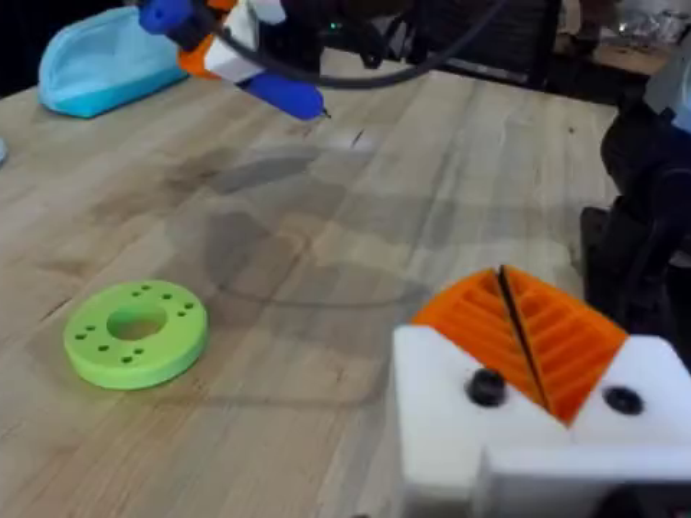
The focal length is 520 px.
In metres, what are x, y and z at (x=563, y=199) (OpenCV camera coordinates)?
(0.250, -0.068, 0.590)

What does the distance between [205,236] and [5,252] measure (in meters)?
0.154

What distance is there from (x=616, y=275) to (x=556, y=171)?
223mm

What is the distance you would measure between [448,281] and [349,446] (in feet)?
0.622

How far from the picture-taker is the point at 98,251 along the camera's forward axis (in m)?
0.444

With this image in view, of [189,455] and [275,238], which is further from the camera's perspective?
[275,238]

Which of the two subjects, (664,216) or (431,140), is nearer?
(664,216)

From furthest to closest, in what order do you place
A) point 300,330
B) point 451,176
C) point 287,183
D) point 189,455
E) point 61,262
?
point 451,176, point 287,183, point 61,262, point 300,330, point 189,455

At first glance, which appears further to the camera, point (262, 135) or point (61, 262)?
point (262, 135)

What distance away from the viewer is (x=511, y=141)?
2.311ft

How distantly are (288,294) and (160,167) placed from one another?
0.792 feet

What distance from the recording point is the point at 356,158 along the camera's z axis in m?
0.620

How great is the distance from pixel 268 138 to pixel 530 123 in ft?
1.292

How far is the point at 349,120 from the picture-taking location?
708mm

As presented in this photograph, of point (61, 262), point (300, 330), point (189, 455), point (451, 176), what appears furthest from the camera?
point (451, 176)

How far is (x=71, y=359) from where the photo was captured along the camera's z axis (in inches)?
13.08

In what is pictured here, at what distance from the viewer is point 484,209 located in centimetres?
55.6

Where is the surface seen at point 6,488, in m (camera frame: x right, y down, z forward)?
(-0.177, 0.120, 0.280)

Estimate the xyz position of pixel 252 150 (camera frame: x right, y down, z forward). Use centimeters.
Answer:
(-10.7, -12.5, 61.2)

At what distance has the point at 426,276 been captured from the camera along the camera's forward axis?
1.487ft

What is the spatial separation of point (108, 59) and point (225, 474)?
0.554 m

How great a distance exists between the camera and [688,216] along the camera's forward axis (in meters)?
0.414

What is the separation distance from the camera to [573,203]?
1.914 feet
